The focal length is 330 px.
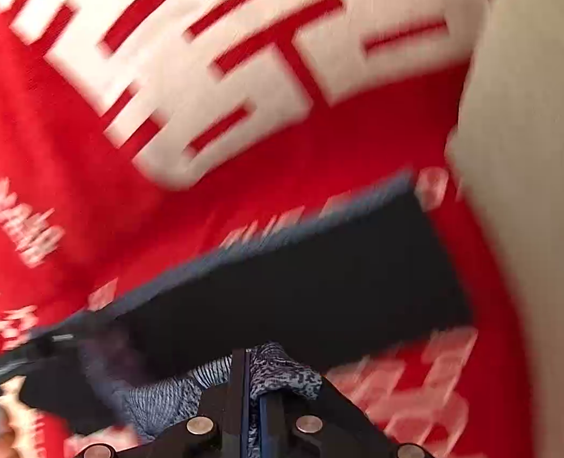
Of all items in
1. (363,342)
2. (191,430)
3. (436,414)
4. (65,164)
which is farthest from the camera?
(65,164)

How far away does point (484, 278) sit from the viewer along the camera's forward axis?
200 millimetres

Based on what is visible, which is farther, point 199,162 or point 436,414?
point 199,162

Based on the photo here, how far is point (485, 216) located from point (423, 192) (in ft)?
0.179

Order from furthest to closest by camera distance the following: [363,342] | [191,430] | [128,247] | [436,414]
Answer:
[128,247], [363,342], [436,414], [191,430]

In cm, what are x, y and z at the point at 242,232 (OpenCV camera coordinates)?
(-4.1, 0.3, 34.4)

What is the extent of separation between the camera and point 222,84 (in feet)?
0.865

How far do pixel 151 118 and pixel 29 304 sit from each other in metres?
0.669

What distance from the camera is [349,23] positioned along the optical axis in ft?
0.728

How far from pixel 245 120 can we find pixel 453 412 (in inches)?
11.33

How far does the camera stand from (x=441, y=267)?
0.217m

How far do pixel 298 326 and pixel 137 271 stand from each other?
0.948ft

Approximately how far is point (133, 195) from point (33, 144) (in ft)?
0.472

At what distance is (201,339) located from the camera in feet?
0.954

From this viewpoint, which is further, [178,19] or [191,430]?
[178,19]

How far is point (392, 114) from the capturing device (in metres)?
0.283

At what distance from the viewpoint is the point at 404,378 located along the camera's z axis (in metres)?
0.196

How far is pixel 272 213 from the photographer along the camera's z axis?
33.3cm

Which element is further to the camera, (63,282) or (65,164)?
(63,282)

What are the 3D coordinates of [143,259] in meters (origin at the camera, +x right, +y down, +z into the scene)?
(-0.196, 0.040, 0.439)

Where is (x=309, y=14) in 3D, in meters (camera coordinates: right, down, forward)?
(0.025, -0.167, 0.217)

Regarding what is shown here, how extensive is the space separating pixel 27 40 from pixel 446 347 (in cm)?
43.2

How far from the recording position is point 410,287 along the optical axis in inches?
8.73
